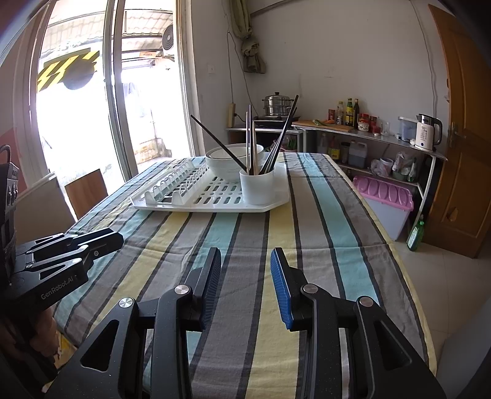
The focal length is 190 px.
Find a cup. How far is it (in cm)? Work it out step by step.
Pixel: (258, 187)
Edge pixels: (241, 187), (274, 187)
Size in pixels = 274 − 241 = 33 px
Actual size ≈ 6.4 cm
Depth = focal length × actual size / size in pixels = 190 × 6.4 / 33 = 36.8 cm
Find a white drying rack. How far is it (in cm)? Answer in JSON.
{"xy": [179, 182], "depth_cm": 52.2}
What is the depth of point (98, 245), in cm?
13.6
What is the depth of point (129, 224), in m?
0.36
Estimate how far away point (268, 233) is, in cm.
30.9
